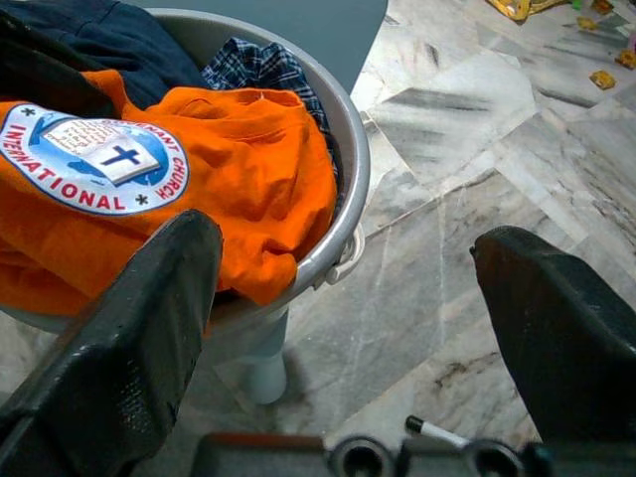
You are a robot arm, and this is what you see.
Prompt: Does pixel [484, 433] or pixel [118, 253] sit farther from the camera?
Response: Pixel [484, 433] is more distant.

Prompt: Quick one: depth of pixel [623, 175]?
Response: That's 1.171m.

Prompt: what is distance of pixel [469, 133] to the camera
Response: Estimated at 1.164m.

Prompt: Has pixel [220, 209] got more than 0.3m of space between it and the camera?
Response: nope

